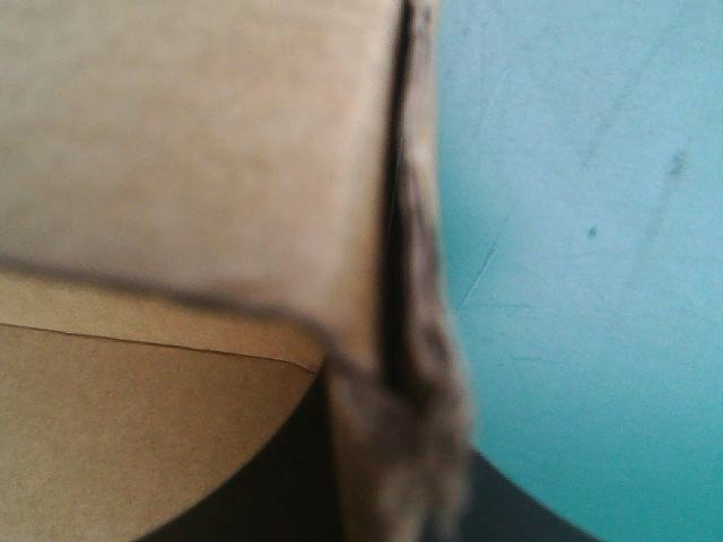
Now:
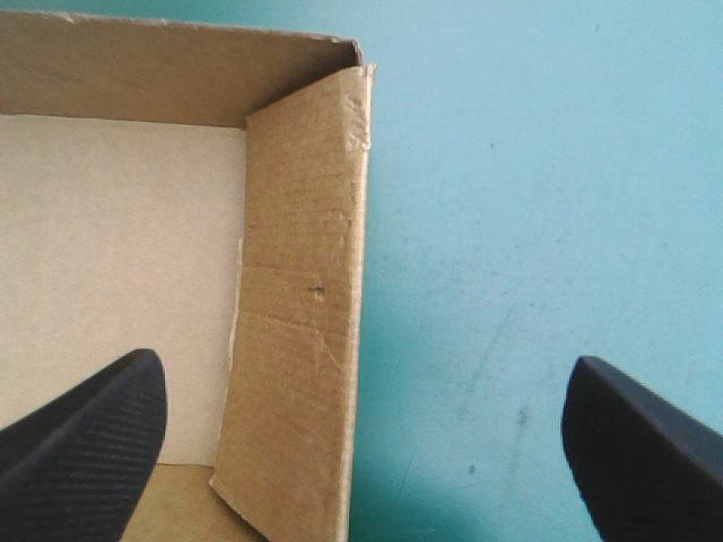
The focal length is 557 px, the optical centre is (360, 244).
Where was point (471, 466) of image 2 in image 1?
[592, 229]
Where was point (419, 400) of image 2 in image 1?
[529, 136]
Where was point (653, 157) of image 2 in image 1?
out of view
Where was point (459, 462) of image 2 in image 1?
[575, 223]
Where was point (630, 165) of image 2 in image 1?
out of view
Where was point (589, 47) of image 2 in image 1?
out of view
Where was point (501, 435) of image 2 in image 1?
[641, 189]
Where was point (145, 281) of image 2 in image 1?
out of view
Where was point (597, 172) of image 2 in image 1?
out of view
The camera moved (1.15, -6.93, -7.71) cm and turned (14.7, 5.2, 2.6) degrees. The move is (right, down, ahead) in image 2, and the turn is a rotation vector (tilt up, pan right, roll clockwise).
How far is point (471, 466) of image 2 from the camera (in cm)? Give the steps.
Same point in image 1: (592, 229)
Lens distortion: small
Without the rotation = (592, 229) rotated by (-14.7, -5.2, -2.6) degrees = (542, 363)
Disparity in y = 363 - 466 = -103 px
Pixels from centre = 363 - 244 = 119 px
Depth = (focal length × move down - pixels from centre × move ahead) / disparity = (557 × (-6.93) - 119 × (-7.71)) / (-103) = (-3860.01 - (-917.49)) / (-103) = -2942.52 / (-103) = 28.6 cm
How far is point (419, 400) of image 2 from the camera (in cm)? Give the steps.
Same point in image 1: (529, 136)
Lens distortion: small
Without the rotation = (529, 136) rotated by (-14.7, -5.2, -2.6) degrees = (471, 275)
Disparity in y = 275 - 400 = -125 px
Pixels from centre = 275 - 244 = 31 px
Depth = (focal length × move down - pixels from centre × move ahead) / disparity = (557 × (-6.93) - 31 × (-7.71)) / (-125) = (-3860.01 - (-239.01)) / (-125) = -3621 / (-125) = 29.0 cm
